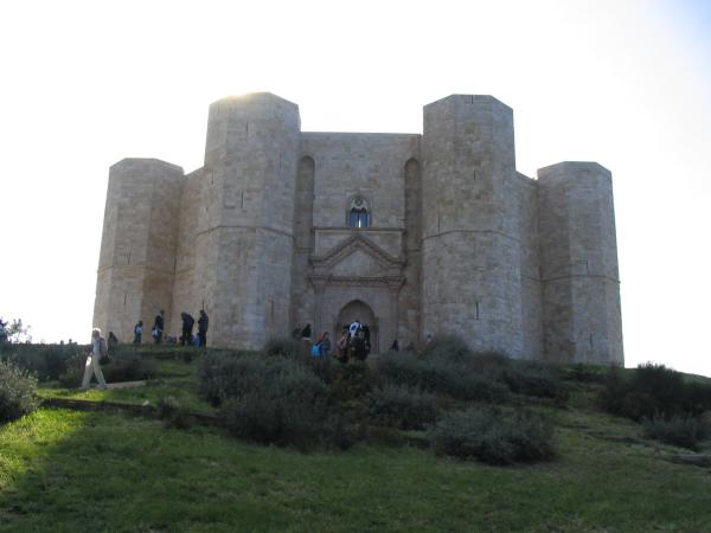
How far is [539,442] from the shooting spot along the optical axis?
1088 centimetres

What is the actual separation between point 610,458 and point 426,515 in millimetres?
4458

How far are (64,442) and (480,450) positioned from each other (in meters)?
5.39

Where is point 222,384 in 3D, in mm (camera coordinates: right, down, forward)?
(-2279, 2016, 13188)

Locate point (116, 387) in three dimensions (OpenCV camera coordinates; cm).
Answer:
(-413, 210, 1333)

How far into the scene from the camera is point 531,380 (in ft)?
59.3

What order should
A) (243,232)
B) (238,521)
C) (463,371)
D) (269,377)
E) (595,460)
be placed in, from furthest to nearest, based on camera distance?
1. (243,232)
2. (463,371)
3. (269,377)
4. (595,460)
5. (238,521)

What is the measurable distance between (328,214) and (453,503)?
1961cm

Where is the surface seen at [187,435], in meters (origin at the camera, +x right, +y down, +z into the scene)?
(-2.22, 2.23, 10.20)

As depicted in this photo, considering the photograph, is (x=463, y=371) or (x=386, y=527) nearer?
(x=386, y=527)

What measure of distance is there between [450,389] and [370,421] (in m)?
3.95

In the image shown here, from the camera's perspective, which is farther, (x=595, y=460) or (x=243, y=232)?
(x=243, y=232)

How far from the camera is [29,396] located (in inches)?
406

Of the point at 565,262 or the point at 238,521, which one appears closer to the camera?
the point at 238,521

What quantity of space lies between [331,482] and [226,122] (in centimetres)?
1952

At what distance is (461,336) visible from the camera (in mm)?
24219

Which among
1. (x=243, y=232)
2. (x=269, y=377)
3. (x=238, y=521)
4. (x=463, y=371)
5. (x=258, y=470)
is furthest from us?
(x=243, y=232)

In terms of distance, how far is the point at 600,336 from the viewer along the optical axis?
28141mm

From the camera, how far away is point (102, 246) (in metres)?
30.4

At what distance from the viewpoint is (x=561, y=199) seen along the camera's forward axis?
29891 mm

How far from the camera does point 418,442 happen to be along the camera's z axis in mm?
11453

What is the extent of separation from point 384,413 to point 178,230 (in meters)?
19.0

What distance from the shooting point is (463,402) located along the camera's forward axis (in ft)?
50.9
